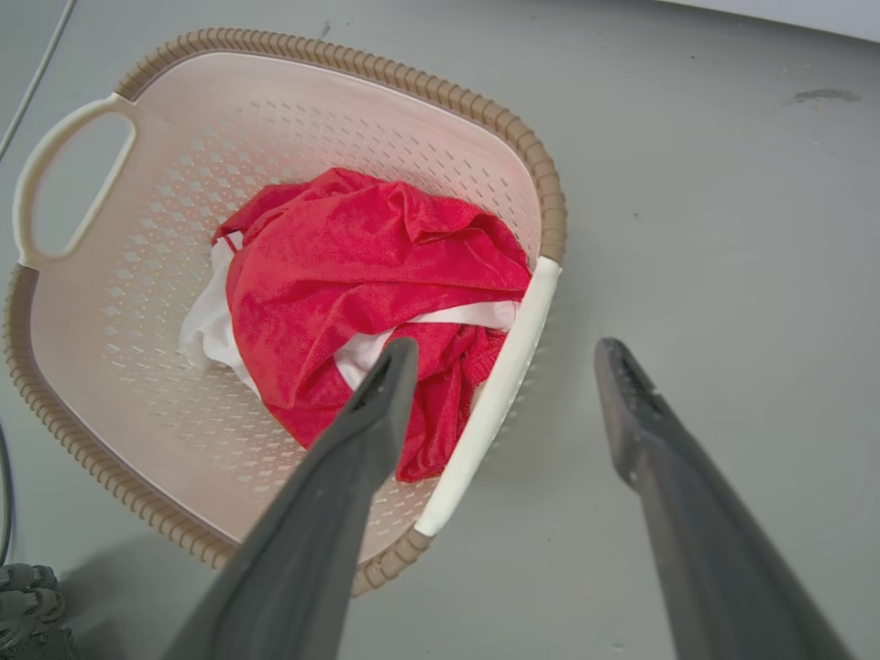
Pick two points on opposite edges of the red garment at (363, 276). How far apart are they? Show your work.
Actual size ~ 18.9 cm
Edge pixels: (294, 436), (404, 183)
Size in pixels = sqrt((404 - 294)**2 + (436 - 183)**2) = 276 px
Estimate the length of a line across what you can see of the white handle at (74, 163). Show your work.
Actual size ~ 12.2 cm
Edge pixels: (21, 263), (111, 95)
Size in pixels = sqrt((111 - 21)**2 + (263 - 95)**2) = 191 px
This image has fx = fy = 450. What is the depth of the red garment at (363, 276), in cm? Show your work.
Distance = focal length * actual size / size in pixels = 450 * 18.9 / 276 = 30.8 cm
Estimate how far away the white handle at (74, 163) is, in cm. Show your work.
Distance = focal length * actual size / size in pixels = 450 * 12.2 / 191 = 28.7 cm
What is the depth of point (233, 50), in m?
0.268
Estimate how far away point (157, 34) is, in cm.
51.3
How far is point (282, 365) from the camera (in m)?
0.305
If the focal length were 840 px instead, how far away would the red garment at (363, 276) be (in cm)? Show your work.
Distance = focal length * actual size / size in pixels = 840 * 18.9 / 276 = 57.5 cm
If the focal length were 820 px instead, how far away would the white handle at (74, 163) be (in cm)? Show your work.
Distance = focal length * actual size / size in pixels = 820 * 12.2 / 191 = 52.4 cm
